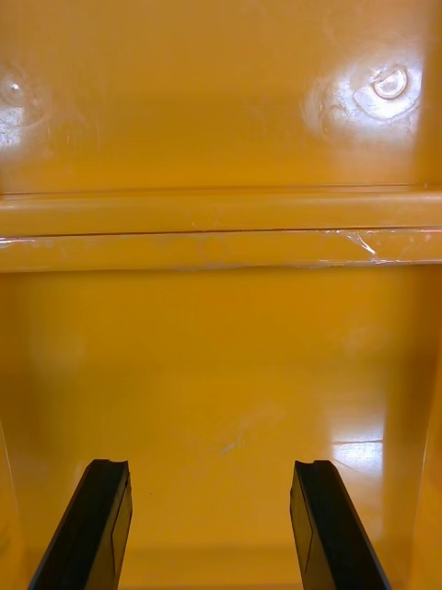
For pixel column 47, row 159 and pixel column 33, row 428, which is farther from the camera?
Pixel column 33, row 428 is farther.
Say whether pixel column 301, row 114 is located less than 0.15 m from the camera that shot this. Yes or no?
No.
Q: distance between the bare yellow bin floor at column 221, row 388 and pixel column 47, row 159? Round it.
Roughly 0.18 m.
